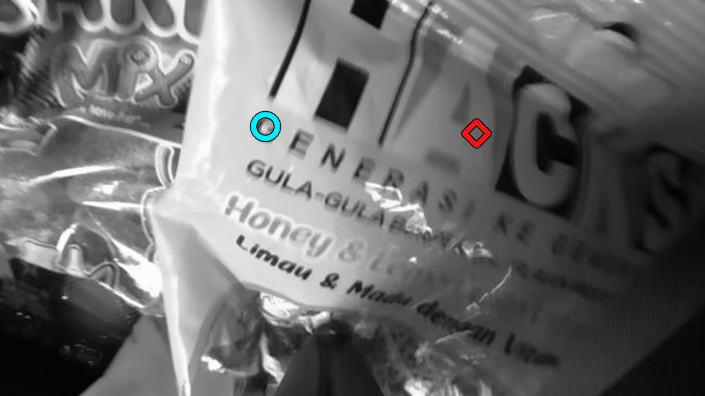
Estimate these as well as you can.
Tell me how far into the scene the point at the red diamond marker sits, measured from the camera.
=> 8.5 cm
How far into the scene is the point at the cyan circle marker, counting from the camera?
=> 7.5 cm
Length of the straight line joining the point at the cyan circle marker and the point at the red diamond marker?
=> 3.9 cm
